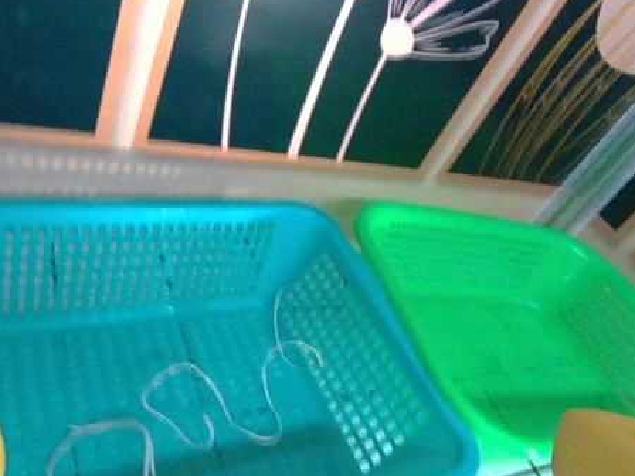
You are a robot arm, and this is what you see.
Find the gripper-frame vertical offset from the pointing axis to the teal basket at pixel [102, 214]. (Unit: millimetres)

In gripper coordinates, the vertical correction needed to align with the teal basket at pixel [102, 214] is 96 millimetres down.

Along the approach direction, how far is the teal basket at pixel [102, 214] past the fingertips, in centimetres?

The forward distance from the fingertips along the gripper's pointing direction to the teal basket at pixel [102, 214] is 30.1 centimetres.

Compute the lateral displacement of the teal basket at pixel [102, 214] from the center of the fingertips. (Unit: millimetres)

The left-right offset of the teal basket at pixel [102, 214] with respect to the end effector is 123 millimetres left.

